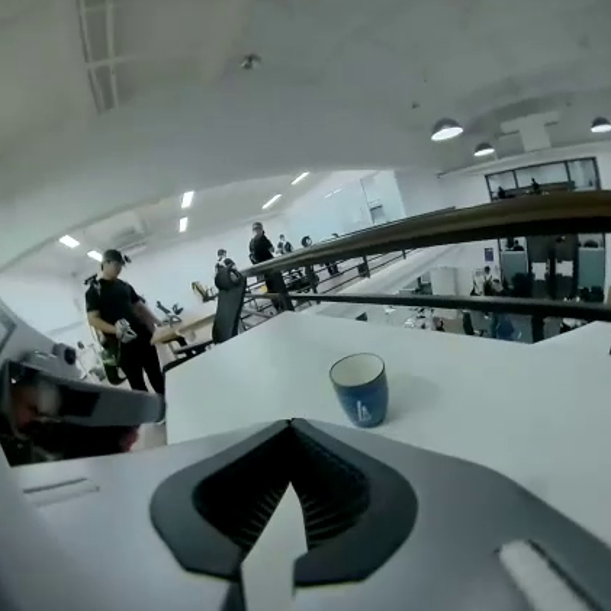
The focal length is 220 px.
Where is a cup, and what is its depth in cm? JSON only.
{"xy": [360, 386], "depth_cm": 25.9}
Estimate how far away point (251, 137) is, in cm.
227.1
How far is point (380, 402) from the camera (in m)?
0.274
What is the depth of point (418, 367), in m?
0.368
